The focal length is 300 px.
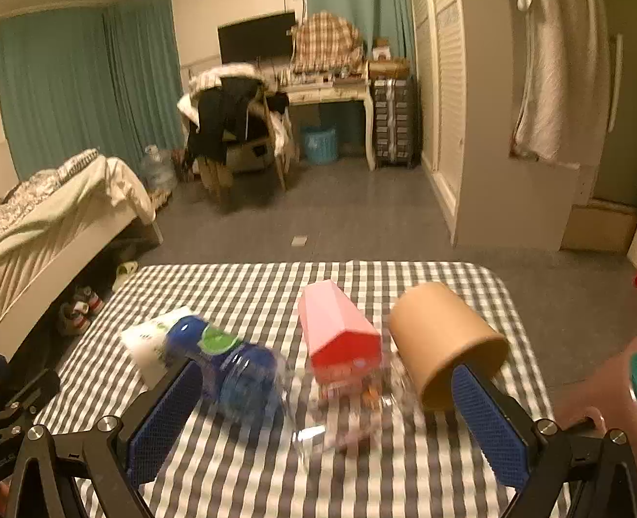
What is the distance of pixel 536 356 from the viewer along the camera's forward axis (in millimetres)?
745

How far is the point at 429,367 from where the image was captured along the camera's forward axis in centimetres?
19.0

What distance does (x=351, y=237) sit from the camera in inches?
58.17

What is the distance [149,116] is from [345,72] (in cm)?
232.6

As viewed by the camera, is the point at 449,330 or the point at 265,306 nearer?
the point at 449,330

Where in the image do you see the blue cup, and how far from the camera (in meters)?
(231, 366), 0.209 meters

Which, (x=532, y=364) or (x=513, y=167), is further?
(x=513, y=167)

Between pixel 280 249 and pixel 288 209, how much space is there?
1.473 feet

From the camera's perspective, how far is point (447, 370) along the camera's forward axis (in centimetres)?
23.7

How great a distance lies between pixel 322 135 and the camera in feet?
7.777

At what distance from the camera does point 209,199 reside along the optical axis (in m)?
2.173

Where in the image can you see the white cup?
[154,342]

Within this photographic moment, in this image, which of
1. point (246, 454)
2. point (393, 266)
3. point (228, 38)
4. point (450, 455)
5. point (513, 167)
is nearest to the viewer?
point (450, 455)

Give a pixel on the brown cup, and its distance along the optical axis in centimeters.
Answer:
(445, 342), 19.2 centimeters

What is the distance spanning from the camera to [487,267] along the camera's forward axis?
3.745 ft

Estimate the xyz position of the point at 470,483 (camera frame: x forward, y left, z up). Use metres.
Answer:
(0.158, -0.115, -0.169)

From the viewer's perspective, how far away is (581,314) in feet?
2.718

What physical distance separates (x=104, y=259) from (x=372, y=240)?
63.14 inches

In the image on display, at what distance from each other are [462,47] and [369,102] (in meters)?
1.232

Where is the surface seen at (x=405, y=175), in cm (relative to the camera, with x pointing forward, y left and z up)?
(212.4, -64.3, 63.2)

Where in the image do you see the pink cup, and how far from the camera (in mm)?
(336, 337), 229 mm
